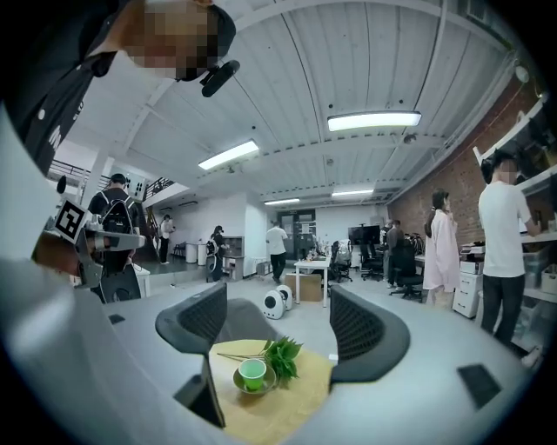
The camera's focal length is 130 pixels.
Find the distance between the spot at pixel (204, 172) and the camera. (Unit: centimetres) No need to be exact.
311 cm
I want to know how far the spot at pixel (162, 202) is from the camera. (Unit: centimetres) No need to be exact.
447 cm
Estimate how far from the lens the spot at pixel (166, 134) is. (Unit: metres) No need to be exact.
1.65 m
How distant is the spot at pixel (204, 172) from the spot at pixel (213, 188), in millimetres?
881 mm
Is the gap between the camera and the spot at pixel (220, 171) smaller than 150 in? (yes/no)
yes
